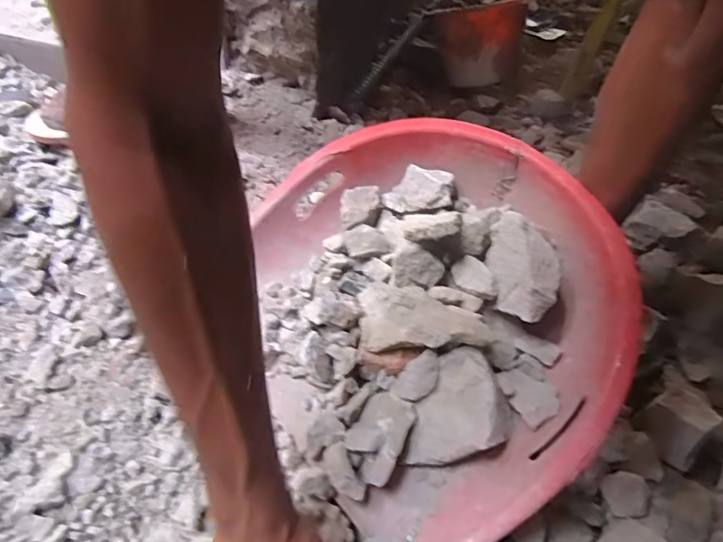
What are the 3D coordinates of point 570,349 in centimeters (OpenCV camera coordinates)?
(23.3, 8.6, 57.3)

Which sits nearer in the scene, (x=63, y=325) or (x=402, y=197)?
(x=63, y=325)

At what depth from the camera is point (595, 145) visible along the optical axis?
0.541m

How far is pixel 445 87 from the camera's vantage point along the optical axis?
3.621ft

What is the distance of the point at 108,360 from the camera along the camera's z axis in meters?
0.511

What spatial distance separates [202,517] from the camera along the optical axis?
46.7 centimetres

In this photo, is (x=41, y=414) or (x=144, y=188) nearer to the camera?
(x=144, y=188)

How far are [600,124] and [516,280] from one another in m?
0.189

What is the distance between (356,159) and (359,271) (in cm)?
14.8

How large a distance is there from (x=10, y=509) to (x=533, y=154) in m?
0.629

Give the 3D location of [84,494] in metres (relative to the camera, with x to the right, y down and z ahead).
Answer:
(-0.247, 0.198, 0.452)

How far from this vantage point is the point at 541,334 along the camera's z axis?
0.607 meters

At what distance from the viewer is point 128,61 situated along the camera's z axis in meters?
0.185

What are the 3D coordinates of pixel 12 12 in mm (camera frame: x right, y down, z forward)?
(-660, -489, 894)

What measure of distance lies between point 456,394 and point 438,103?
30.53 inches

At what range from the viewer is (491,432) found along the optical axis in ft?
1.651

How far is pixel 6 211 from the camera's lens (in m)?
0.604

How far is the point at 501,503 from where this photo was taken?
0.490 m

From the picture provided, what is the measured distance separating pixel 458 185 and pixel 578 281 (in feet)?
0.638

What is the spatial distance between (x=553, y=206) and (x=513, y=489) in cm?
32.4

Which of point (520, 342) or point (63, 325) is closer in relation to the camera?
point (63, 325)

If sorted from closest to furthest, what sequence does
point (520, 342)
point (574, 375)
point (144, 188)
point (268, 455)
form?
point (144, 188)
point (268, 455)
point (574, 375)
point (520, 342)

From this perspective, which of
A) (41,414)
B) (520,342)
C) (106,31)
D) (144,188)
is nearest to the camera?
(106,31)
